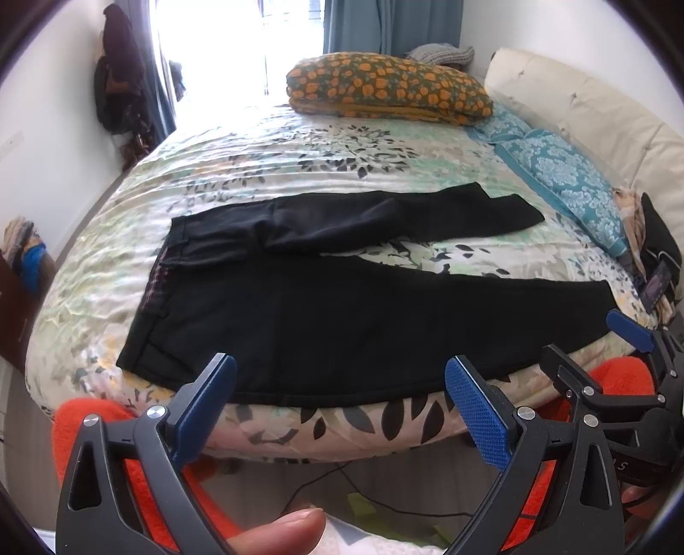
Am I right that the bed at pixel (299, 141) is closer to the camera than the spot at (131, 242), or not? No.
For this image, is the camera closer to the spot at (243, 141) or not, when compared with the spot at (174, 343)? No.
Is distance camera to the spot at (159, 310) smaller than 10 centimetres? No.
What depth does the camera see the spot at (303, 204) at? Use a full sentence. The spot at (303, 204) sits 51.9 centimetres from the camera.
